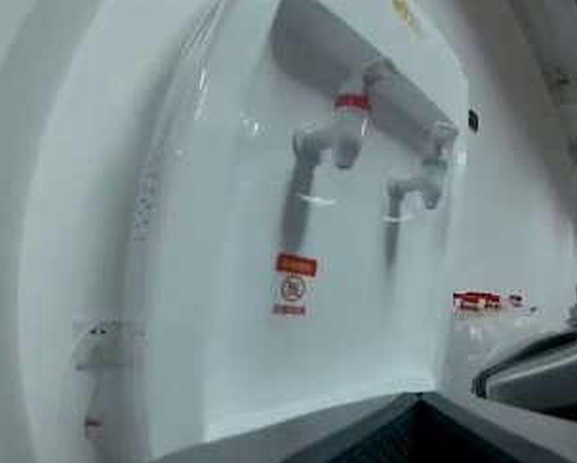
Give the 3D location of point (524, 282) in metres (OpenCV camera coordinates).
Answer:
(1.800, 0.390, 1.686)

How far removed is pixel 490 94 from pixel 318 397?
1813mm

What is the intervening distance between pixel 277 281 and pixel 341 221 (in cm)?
7.5

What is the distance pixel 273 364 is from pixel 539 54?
3.454 m

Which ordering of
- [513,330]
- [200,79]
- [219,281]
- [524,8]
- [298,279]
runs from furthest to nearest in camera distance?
[524,8], [513,330], [298,279], [219,281], [200,79]

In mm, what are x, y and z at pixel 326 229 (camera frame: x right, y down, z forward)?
(30, -2, 230)

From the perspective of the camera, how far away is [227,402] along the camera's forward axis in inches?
6.94

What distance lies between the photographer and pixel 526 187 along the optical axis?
1.659m

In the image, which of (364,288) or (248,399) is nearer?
(248,399)

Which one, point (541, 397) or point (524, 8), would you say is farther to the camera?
point (524, 8)

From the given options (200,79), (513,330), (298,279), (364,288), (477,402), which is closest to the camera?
(477,402)

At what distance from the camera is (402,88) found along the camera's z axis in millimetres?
245

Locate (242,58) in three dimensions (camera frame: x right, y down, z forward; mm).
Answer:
(-31, -99, 159)

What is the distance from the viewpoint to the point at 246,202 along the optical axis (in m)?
0.194

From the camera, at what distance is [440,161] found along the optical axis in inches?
9.18

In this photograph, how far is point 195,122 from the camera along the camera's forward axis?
148mm

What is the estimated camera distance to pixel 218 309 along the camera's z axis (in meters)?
0.181

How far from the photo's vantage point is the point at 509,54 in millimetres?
1472

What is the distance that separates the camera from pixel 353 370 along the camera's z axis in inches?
9.47

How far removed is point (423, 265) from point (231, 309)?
0.704ft

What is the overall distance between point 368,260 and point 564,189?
14.073 ft

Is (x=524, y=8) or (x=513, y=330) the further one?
(x=524, y=8)

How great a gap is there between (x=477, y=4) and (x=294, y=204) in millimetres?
1996
